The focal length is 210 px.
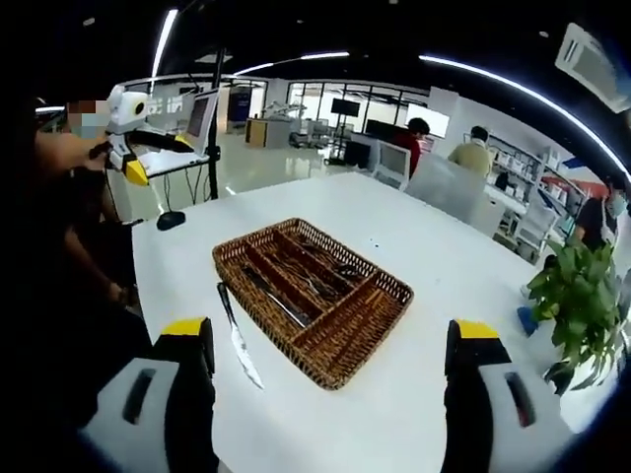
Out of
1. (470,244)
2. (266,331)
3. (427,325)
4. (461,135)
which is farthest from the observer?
(461,135)

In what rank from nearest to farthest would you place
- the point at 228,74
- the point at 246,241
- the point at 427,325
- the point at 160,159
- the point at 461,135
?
1. the point at 427,325
2. the point at 246,241
3. the point at 160,159
4. the point at 461,135
5. the point at 228,74

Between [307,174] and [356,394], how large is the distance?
356.4 centimetres

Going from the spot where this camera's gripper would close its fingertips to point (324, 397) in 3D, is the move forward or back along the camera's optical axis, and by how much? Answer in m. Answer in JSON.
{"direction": "forward", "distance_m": 0.103}

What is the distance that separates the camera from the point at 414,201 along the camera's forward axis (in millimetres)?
990

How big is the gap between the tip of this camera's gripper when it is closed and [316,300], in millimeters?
271

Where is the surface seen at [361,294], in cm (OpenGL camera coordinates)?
(7.0, -12.8, -40.1)

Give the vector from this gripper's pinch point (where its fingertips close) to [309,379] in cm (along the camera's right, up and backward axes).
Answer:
(-3.7, -17.0, -12.6)

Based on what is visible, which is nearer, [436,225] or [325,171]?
[436,225]

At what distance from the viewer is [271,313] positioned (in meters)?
0.342

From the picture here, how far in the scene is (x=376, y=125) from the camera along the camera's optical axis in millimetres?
4700

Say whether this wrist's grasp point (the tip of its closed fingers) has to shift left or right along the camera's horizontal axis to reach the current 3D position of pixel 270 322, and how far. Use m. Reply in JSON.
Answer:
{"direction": "left", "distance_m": 0.094}

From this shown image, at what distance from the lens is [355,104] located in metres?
3.833

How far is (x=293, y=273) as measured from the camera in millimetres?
435

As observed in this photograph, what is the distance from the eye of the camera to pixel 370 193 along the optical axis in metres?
0.951

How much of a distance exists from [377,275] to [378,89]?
6.331 m

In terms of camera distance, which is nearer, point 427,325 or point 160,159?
point 427,325

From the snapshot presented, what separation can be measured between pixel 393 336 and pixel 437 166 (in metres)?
1.070

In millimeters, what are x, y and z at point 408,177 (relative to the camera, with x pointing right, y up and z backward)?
(862, 552, -2015)

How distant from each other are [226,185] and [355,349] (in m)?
2.964

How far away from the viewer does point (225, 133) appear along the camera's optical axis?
5647 mm

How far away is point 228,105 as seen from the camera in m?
5.217

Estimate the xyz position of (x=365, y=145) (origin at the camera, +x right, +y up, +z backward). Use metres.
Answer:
(0.867, 1.899, -4.316)

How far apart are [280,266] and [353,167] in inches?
173.01

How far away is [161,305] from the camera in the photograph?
288 millimetres

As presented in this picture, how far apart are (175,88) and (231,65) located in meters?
1.894
